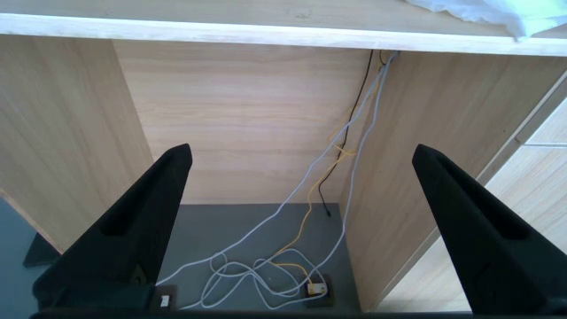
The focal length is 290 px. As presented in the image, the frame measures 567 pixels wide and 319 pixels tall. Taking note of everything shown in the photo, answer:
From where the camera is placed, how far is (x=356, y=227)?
3.235 ft

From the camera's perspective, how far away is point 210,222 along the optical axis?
1.103 meters

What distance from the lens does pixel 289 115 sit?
88.0 centimetres

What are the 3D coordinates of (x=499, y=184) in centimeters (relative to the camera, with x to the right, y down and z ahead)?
(32.4, 2.4, 45.0)

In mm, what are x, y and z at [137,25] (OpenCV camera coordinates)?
(-131, -128, 260)

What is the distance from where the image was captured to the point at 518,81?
1.318 ft

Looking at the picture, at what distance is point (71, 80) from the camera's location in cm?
55.8

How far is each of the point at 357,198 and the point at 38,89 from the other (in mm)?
846

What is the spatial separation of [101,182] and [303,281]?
0.669 m

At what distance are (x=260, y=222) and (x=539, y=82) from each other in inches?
35.65

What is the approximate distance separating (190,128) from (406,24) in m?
0.722

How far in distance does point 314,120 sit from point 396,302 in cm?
56.1

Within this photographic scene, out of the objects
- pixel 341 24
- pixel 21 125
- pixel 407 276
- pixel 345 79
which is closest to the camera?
pixel 341 24

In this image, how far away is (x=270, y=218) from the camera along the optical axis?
1126mm

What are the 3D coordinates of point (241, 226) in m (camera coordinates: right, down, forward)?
(-0.162, 0.216, 1.101)

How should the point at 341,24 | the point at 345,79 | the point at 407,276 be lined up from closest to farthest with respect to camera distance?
the point at 341,24 → the point at 407,276 → the point at 345,79

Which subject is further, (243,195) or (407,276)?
(243,195)

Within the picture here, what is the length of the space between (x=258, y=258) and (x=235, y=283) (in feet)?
0.363

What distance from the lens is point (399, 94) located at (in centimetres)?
70.2

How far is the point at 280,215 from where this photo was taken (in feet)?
3.724

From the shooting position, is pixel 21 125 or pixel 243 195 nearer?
pixel 21 125

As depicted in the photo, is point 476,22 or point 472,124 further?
point 472,124

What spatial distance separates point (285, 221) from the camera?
112.3 cm
